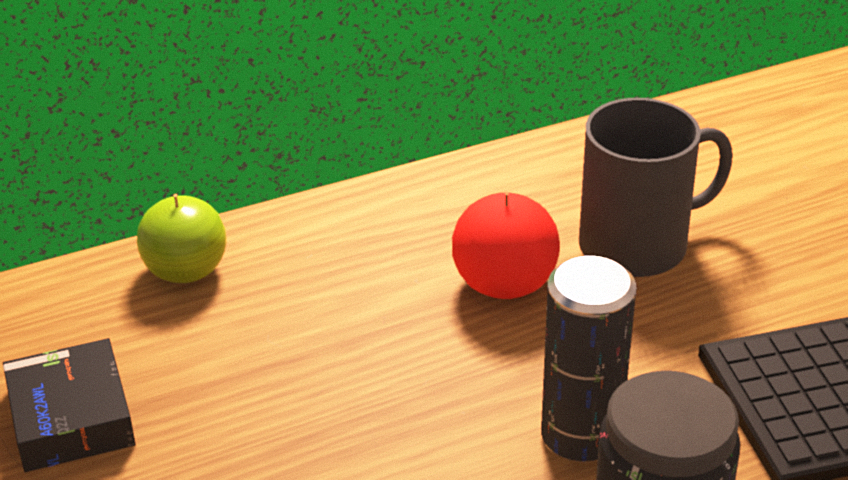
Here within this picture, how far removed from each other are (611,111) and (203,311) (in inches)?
13.11

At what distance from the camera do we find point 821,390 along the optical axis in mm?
1004

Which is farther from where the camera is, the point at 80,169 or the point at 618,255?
the point at 80,169

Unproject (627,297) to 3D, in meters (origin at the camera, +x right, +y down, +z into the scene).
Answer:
(0.121, 0.034, 0.904)

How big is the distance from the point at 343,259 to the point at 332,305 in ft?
0.175

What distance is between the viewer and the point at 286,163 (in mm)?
1633

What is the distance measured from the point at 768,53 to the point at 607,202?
32.31 inches

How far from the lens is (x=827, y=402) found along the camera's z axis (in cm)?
99.5

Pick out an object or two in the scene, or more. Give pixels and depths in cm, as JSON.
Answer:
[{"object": "mug", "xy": [644, 193], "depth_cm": 107.8}, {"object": "box", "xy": [68, 405], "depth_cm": 98.9}]

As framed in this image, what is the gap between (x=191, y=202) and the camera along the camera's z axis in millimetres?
1107

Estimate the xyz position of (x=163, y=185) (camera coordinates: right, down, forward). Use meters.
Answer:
(-0.271, -0.057, 1.583)

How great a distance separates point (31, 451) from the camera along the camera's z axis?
3.180 ft

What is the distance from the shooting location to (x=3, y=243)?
5.062ft

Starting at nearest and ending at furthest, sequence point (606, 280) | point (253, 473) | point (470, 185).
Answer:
point (606, 280), point (253, 473), point (470, 185)

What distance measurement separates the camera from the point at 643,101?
1123mm

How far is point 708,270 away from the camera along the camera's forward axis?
1.130 meters

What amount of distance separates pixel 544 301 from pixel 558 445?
0.158 m

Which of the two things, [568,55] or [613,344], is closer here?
[613,344]
